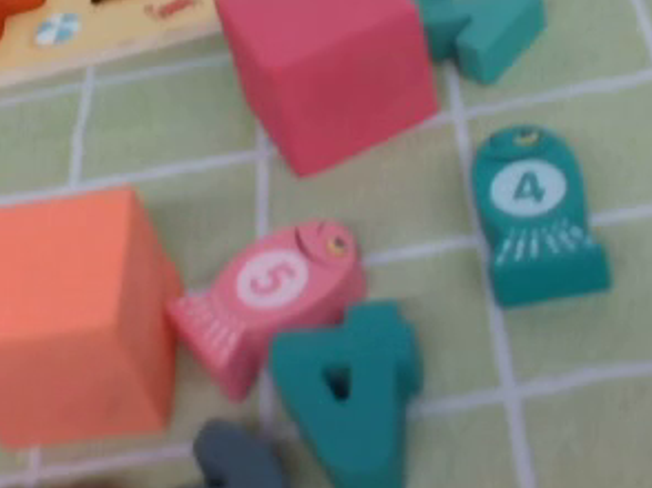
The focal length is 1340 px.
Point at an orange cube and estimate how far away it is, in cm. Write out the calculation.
Pixel: (56, 336)
Edge pixels: (46, 201), (73, 439)
Span in the image = √((73 − 46)² + (439 − 201)²) = 240 px
Physical span ≈ 4.8 cm
Distance from the camera = focal length × physical span ÷ span in the image = 1340 × 4.8 ÷ 240 = 26.8 cm
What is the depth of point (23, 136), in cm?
35.2
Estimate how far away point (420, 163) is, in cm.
31.1
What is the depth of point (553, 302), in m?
0.27
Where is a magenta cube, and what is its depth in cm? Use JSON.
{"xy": [322, 29], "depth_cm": 29.7}
